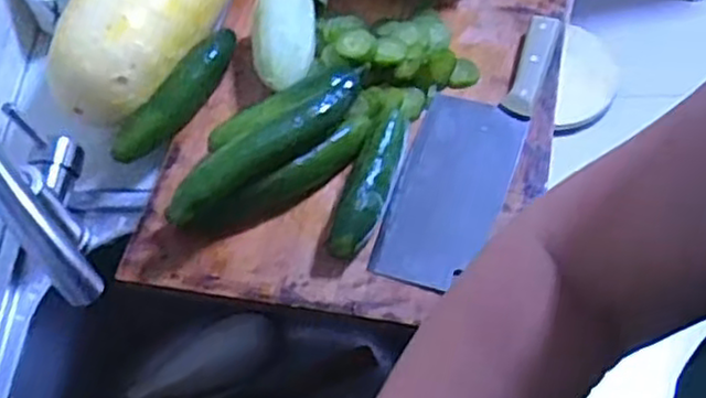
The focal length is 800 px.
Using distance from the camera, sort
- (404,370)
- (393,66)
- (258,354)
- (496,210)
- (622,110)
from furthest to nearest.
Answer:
(622,110), (258,354), (393,66), (496,210), (404,370)

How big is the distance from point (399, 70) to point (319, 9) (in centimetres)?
12.0

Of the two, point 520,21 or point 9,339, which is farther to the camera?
point 520,21

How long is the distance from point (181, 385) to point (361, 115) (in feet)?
1.081

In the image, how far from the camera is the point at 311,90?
2.164 ft

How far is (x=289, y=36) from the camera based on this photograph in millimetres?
702

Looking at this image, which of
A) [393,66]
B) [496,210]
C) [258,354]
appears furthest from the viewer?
[258,354]

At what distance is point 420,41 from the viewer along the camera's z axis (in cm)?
71.9

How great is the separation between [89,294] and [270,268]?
15.9 centimetres

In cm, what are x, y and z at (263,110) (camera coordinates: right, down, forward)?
(-7.1, -7.0, 64.9)

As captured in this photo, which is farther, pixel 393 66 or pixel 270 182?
pixel 393 66

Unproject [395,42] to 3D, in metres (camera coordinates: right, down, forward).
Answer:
(0.038, -0.139, 0.712)

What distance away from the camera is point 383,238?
62.9 centimetres

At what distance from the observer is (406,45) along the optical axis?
27.94 inches

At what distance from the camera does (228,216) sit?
643 millimetres

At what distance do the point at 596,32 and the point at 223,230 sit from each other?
1339 mm

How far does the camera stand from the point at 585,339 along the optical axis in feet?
1.169

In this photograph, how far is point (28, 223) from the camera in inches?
18.53

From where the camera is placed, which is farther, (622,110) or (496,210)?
(622,110)

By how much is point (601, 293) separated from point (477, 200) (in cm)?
29.8

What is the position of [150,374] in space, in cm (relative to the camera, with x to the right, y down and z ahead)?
(-19.5, 17.0, 78.3)

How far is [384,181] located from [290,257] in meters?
0.095

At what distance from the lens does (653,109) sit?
5.616 ft
